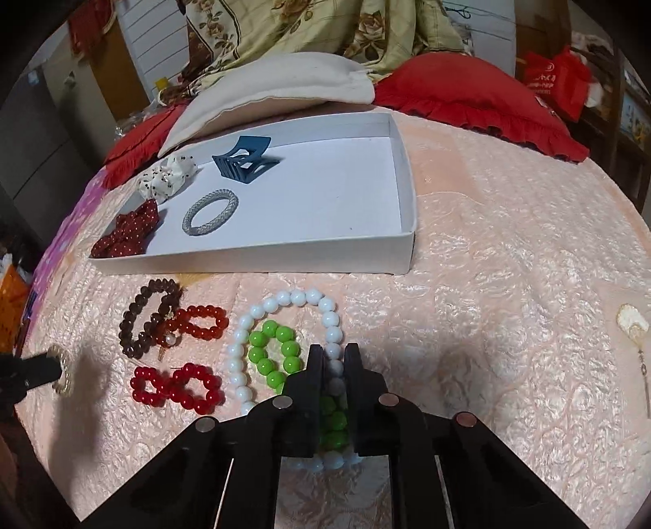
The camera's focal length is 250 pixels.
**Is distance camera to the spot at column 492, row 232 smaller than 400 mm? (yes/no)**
Yes.

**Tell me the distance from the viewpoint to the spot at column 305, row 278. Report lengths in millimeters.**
158 mm.

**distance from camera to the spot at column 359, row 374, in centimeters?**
9.5 cm.

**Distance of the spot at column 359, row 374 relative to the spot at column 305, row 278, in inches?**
3.1 in.

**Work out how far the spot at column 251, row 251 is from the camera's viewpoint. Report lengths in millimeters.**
144 mm.

